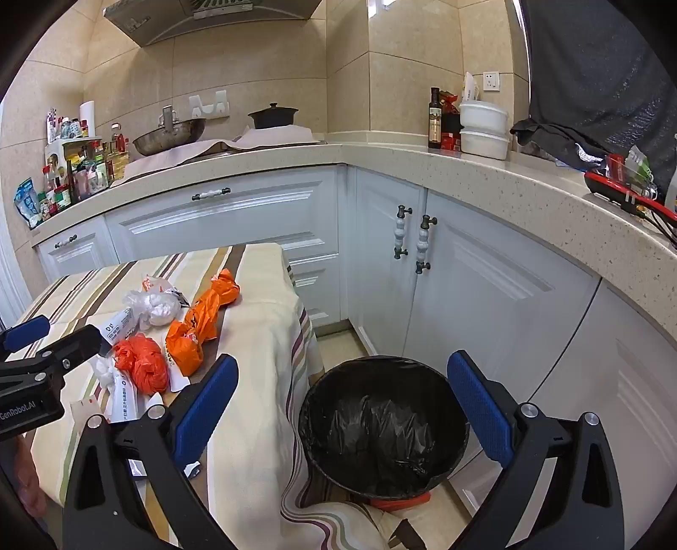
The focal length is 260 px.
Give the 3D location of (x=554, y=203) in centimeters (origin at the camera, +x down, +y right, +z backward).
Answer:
(-8.3, 21.7, -19.0)

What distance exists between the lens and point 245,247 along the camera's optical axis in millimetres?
496

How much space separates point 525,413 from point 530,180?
25.9 cm

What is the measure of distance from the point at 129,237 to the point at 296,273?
0.600 m

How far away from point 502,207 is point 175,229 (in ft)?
2.660

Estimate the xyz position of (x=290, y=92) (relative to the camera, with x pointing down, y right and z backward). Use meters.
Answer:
(-0.942, -0.249, -1.003)

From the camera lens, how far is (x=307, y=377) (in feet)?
1.292

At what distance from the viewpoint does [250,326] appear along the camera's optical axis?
292mm

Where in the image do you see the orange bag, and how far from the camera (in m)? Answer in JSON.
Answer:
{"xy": [199, 330], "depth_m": 0.233}

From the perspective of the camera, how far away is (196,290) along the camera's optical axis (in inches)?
14.24

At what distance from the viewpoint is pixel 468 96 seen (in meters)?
0.696

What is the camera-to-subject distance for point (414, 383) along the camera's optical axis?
0.455 metres

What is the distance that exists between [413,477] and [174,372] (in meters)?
0.364

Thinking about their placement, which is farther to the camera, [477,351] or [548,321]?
[477,351]

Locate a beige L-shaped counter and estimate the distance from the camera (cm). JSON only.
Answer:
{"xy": [423, 165], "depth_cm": 38.6}

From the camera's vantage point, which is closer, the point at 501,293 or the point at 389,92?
the point at 501,293

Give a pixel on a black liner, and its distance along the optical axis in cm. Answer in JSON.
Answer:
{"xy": [383, 427], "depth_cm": 44.3}

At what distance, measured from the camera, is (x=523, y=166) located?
650 millimetres

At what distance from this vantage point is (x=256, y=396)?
21.2 centimetres

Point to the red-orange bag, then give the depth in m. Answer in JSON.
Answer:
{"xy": [142, 366], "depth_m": 0.183}
